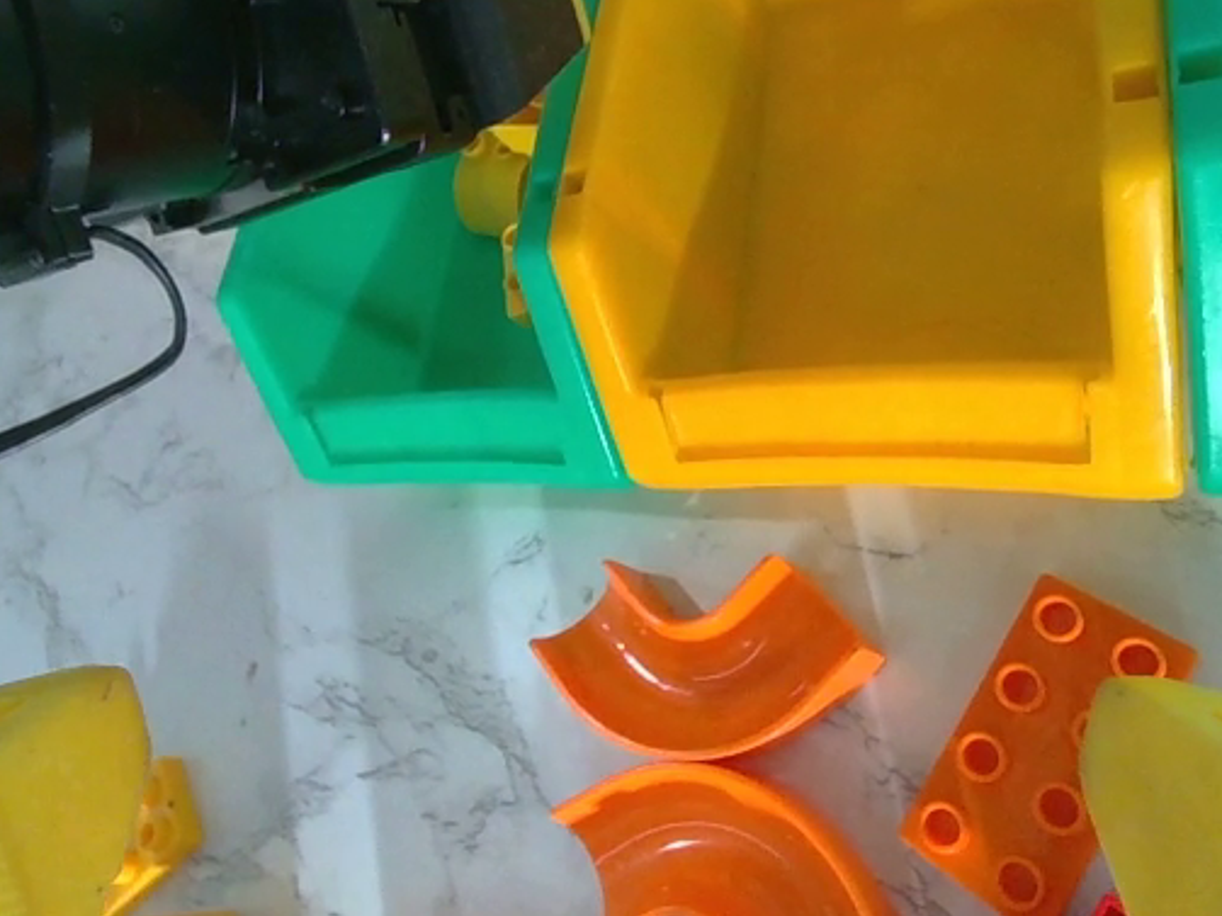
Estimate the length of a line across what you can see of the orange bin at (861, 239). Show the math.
True size: about 12.2 cm
Edge pixels: (574, 131), (1167, 131)
Size in pixels = 1167 - 574 = 593 px
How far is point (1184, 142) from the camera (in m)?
0.151
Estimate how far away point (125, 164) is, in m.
0.148
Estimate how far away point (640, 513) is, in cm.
27.0
